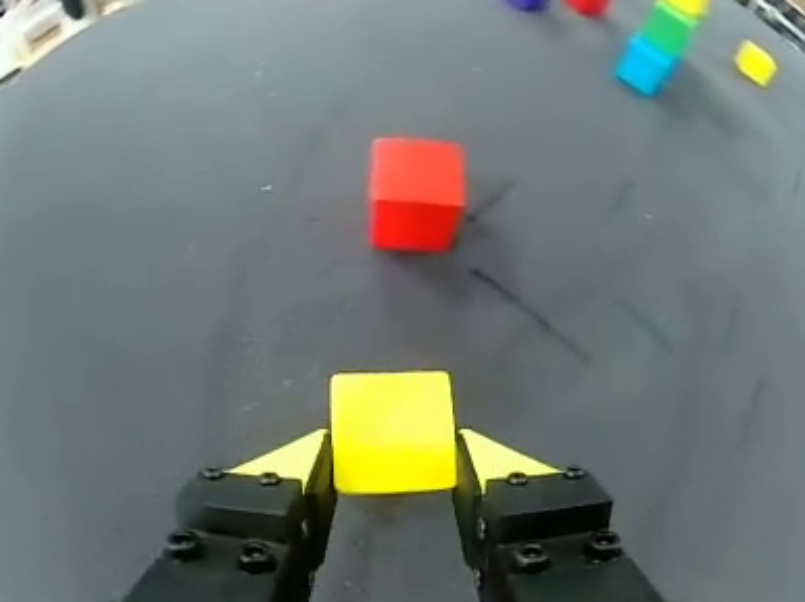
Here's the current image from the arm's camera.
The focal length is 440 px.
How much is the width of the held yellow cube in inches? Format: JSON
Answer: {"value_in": 1.2}
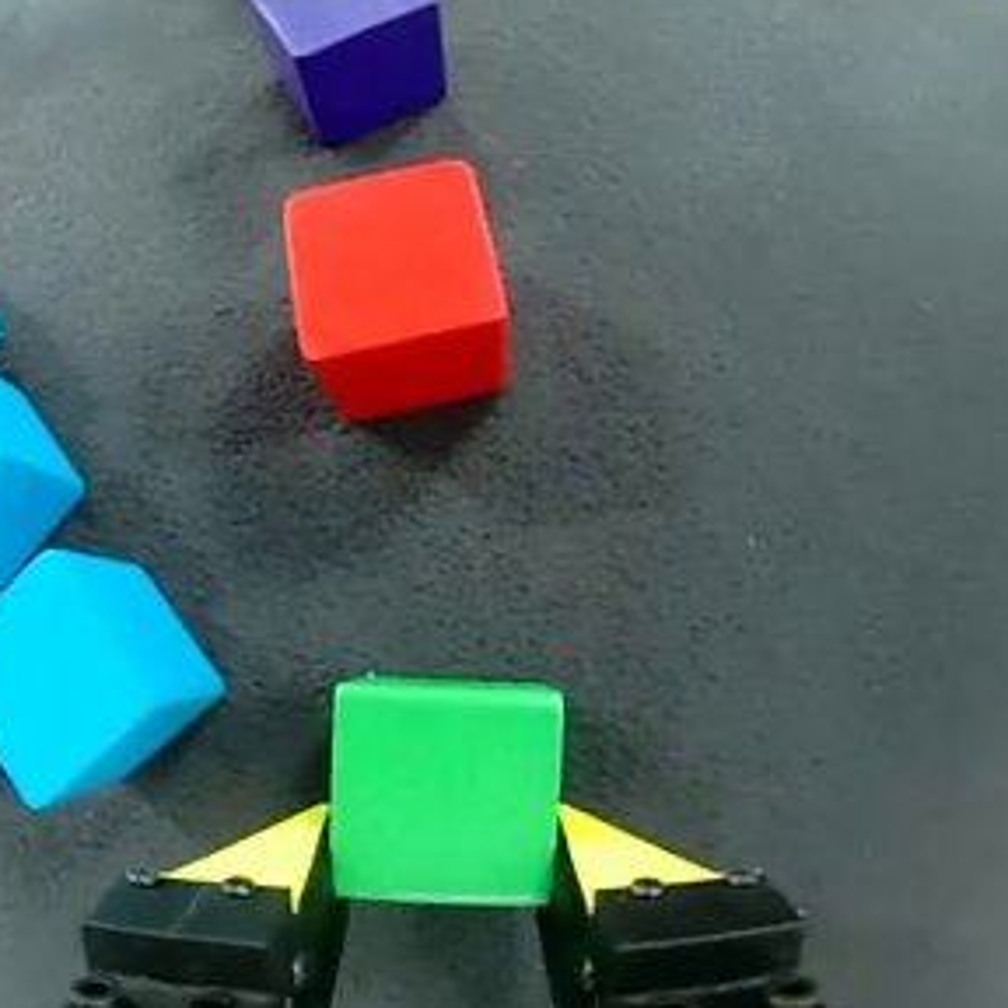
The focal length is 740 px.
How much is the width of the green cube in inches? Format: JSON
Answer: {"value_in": 1.2}
